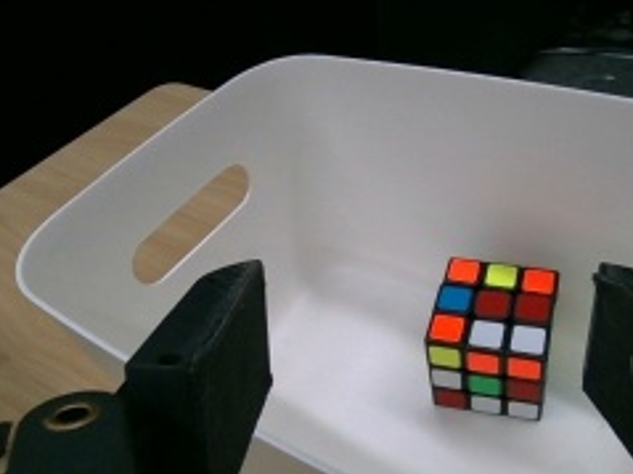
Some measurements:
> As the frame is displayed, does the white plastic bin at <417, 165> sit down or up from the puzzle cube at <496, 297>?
up
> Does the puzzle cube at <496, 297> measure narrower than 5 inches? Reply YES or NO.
YES
